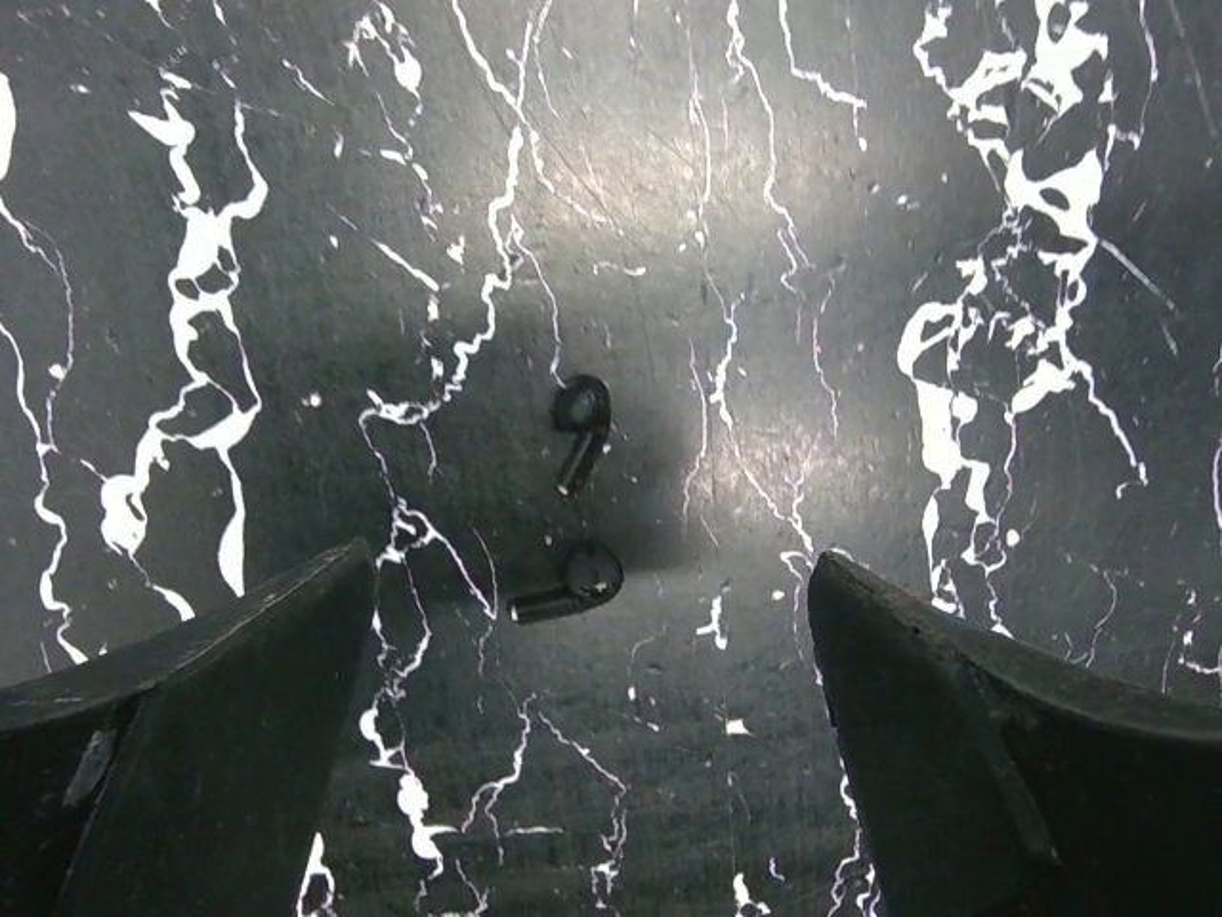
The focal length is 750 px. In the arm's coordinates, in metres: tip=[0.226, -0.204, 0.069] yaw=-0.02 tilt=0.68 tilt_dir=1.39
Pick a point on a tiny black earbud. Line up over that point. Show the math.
Tiny black earbud: pixel (592, 568)
Where the gripper would land: (567, 496)
Gap right in the picture ≈ 0.007 m
Gap up in the picture ≈ -0.021 m
Picture right, in the arm's axes = (cos(yaw), sin(yaw)) = (cos(-0.02), sin(-0.02)) = (1.000, -0.020)
Picture up, in the arm's axes = (-sin(yaw), cos(yaw)) = (0.020, 1.000)
Move = gap right · picture right + gap up · picture up = 0.007 · (1.000, -0.020) + (-0.021) · (0.020, 1.000) = (0.007, -0.021) m
Target = tip + move = (0.226, -0.204) + (0.007, -0.021) = (0.233, -0.225) m
Distance to move = √(0.007² + (-0.021)²) = 0.022 m
Already lined up (within 0.02 m)? 0.022 ≥ 0.02, so no
